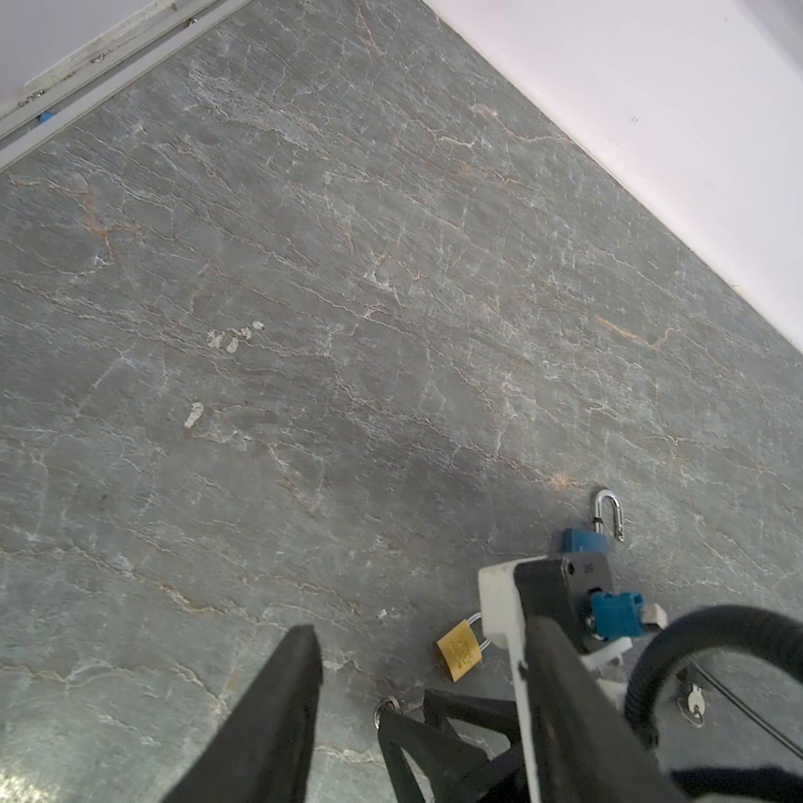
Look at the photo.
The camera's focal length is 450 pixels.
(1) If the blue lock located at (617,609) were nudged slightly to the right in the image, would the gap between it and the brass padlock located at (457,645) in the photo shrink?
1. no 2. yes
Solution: 1. no
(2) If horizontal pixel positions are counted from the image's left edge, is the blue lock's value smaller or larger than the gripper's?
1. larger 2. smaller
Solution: 1. larger
